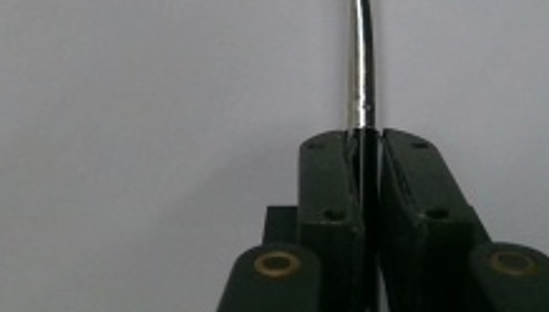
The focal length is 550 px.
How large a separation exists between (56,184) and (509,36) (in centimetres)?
10.4

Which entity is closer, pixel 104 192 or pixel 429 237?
pixel 429 237

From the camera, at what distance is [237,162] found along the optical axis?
4.60 inches

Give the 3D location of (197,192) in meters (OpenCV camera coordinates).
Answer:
(-0.016, 0.008, 0.116)

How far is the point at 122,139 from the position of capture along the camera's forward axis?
0.395ft

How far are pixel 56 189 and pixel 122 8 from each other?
0.044 metres

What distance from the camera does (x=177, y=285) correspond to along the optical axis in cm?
11.1

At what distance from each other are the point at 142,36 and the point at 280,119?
0.125 feet

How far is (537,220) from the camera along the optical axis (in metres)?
0.108

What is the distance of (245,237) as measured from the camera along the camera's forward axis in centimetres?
11.2

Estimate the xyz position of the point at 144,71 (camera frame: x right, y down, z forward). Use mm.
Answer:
(-29, -19, 124)

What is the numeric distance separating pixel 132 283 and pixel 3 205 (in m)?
0.033

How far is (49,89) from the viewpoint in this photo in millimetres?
125

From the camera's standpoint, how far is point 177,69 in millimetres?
124

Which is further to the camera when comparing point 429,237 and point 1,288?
point 1,288

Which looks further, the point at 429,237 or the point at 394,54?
the point at 394,54

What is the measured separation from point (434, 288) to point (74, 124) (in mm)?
86

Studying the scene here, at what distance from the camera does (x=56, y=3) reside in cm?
13.1

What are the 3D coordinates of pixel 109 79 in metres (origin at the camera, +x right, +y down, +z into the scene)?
(-0.037, -0.017, 0.125)

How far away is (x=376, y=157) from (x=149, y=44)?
0.195 ft

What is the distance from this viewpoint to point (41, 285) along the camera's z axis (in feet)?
0.371
